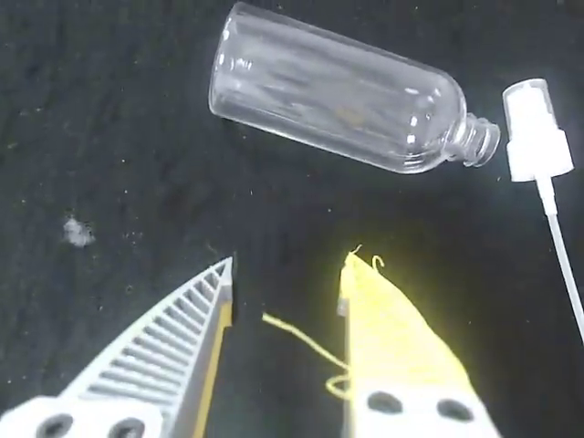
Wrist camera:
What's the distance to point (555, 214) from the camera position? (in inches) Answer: 7.0 in
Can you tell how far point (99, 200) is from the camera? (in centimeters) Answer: 17.0 cm
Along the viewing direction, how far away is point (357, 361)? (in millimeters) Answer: 89 mm
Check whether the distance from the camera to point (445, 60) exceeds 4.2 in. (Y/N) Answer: Y
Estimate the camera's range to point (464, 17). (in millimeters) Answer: 200 mm
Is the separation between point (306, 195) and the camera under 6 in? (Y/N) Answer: N
